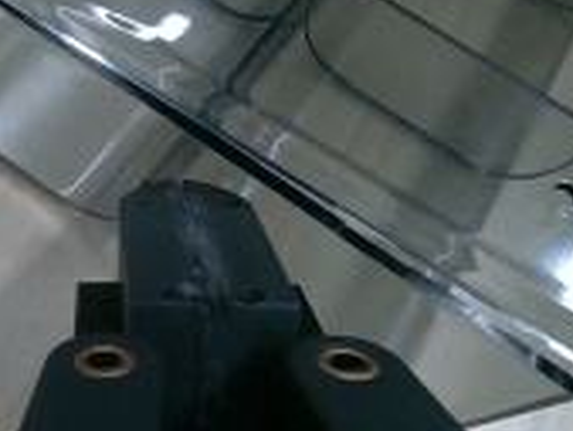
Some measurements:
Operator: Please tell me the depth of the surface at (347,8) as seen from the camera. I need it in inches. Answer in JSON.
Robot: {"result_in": 7}
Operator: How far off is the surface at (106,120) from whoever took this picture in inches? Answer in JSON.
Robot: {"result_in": 4}
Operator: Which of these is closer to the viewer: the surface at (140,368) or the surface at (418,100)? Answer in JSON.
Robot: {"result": "surface at (140,368)"}
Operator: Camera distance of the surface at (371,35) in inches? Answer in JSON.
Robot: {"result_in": 7}
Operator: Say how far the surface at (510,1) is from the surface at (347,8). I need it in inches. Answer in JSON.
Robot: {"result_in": 2}
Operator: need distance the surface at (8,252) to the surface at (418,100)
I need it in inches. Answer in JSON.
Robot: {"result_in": 4}
